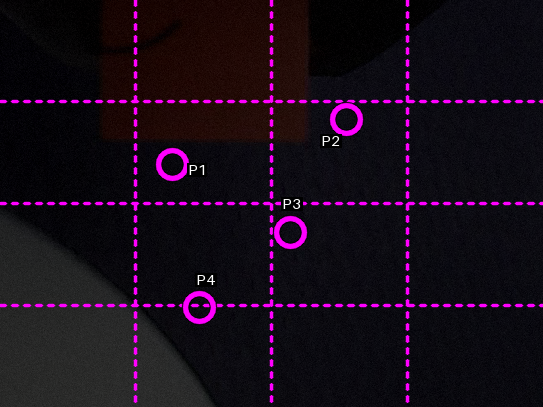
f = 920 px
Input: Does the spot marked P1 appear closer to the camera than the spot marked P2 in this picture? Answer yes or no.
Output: yes
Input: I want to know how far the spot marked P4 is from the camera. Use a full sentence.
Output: The distance from the camera to the spot marked P4 is 0.232 meters.
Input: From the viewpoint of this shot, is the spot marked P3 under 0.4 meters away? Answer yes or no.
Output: yes
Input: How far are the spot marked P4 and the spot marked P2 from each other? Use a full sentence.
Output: A string stretched from the spot marked P4 to the spot marked P2 would measure 0.079 meters.
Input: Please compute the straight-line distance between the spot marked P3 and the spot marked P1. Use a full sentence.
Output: The direct distance between the spot marked P3 and the spot marked P1 works out to 0.040 meters.
